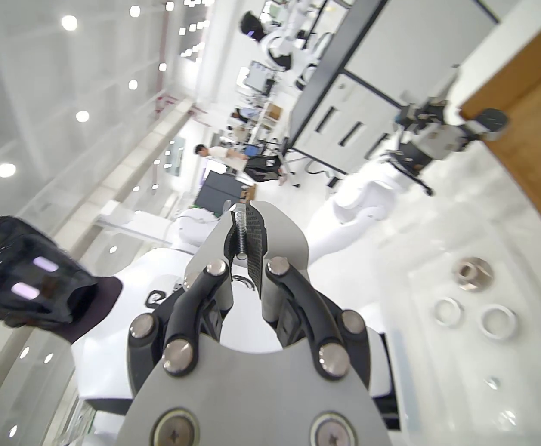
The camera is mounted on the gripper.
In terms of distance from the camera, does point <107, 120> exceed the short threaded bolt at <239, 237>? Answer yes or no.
yes

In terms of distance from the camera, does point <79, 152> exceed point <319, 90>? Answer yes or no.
yes

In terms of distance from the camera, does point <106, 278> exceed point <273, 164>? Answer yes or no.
no

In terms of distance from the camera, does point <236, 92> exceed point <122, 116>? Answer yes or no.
yes

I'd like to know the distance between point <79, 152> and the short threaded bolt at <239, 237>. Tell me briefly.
5.22 m

